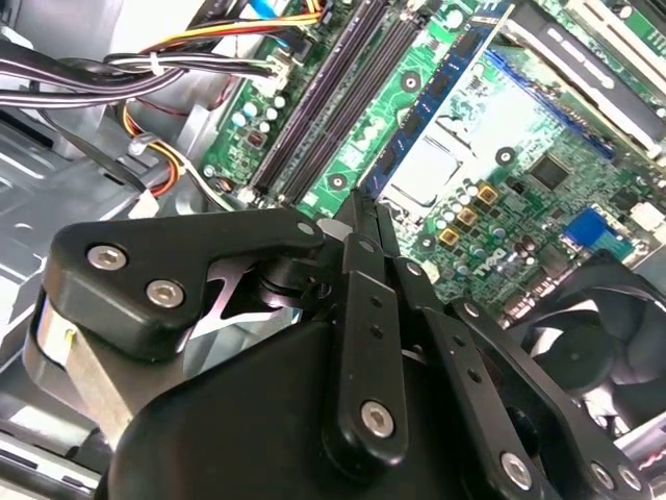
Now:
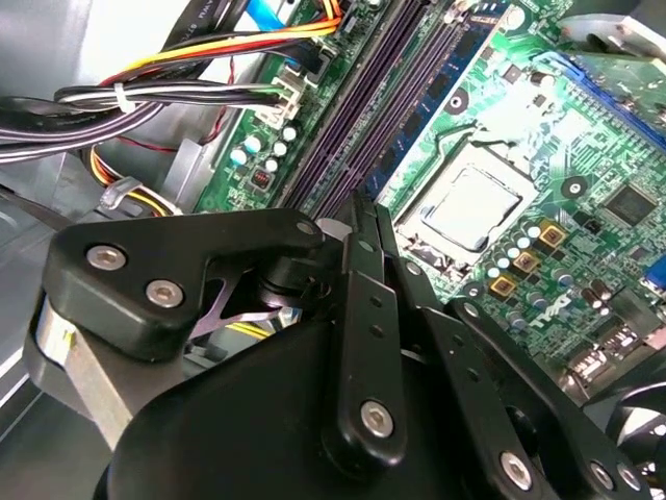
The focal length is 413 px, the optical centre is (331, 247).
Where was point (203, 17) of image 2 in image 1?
[217, 6]
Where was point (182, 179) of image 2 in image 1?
[192, 138]
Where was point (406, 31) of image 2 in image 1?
[371, 25]
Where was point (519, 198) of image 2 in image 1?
[461, 163]
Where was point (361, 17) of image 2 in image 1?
[338, 12]
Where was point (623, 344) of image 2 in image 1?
[548, 290]
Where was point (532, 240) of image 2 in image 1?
[472, 198]
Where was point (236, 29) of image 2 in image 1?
[241, 17]
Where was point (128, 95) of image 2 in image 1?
[160, 61]
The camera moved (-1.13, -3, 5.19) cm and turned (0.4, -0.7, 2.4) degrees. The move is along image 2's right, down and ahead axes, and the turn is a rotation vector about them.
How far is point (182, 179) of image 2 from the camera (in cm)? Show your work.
Same point in image 1: (192, 138)
Lens distortion: small
Without the rotation = (192, 138) rotated by (-0.4, 0.7, -2.4) degrees = (193, 147)
Parallax in y = 147 - 179 = -32 px
Pixels from centre = 147 - 247 = -100 px
Depth = (focal length * move down - pixels from centre * move ahead) / parallax = (413 * (-3) - (-100) * 5.19) / (-32) = (-1239 - (-519)) / (-32) = -720 / (-32) = 22.5 cm
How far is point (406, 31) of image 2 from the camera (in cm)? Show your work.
Same point in image 1: (371, 25)
Lens distortion: small
Without the rotation = (371, 25) rotated by (-0.4, 0.7, -2.4) degrees = (367, 27)
Parallax in x = 367 - 406 = -39 px
Pixels from centre = 367 - 331 = 36 px
Depth = (focal length * move right - pixels from centre * move ahead) / parallax = (413 * (-1.13) - 36 * 5.19) / (-39) = (-466.69 - 186.84) / (-39) = -653.53 / (-39) = 16.8 cm
